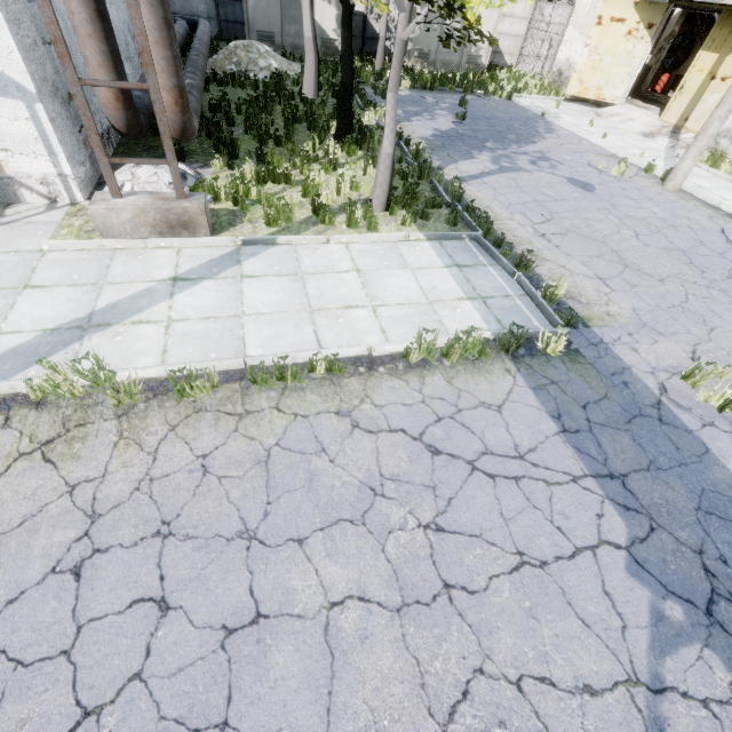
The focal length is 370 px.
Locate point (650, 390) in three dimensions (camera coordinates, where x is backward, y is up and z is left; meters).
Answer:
(-5.29, -0.36, -4.10)

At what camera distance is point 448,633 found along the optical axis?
3029 mm

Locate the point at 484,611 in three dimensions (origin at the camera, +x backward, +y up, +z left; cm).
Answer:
(-316, -212, -102)

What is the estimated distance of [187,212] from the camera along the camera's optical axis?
6.34 metres

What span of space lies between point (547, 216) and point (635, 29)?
679 inches

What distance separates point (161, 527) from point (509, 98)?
78.2ft

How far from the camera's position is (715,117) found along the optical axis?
34.1 feet

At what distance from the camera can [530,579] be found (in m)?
3.38

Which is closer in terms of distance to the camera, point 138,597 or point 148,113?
point 138,597

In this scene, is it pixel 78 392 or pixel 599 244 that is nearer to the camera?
pixel 78 392

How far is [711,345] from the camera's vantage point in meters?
6.20

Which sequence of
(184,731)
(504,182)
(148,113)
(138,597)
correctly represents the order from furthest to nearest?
1. (504,182)
2. (148,113)
3. (138,597)
4. (184,731)

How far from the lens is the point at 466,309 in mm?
6137

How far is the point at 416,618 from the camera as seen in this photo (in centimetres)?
307

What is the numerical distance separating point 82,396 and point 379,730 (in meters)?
4.31

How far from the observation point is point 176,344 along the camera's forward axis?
4871 millimetres

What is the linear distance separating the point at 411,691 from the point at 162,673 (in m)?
1.83

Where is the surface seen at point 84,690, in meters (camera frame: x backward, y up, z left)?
(-2.56, -2.27, 1.98)

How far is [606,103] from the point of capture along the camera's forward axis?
20.1 meters

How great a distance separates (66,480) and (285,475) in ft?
6.75

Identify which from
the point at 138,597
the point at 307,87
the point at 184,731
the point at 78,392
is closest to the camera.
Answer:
the point at 184,731

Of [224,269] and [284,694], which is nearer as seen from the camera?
[284,694]

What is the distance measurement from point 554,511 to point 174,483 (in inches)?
154
